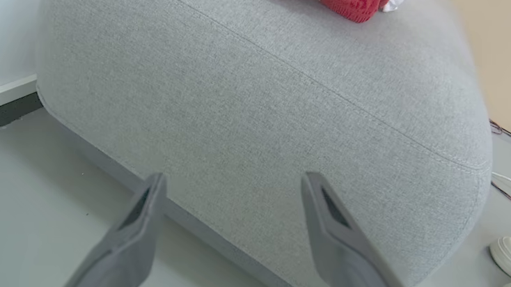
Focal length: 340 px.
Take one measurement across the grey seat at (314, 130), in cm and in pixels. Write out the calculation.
Actual size ≈ 50.0 cm
Edges: (37, 33), (488, 191)
Apparent size = √((488 - 37)² + (191 - 33)²) = 478 px
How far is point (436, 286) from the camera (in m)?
0.600
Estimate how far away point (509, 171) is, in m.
1.034
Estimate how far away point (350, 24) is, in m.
0.360
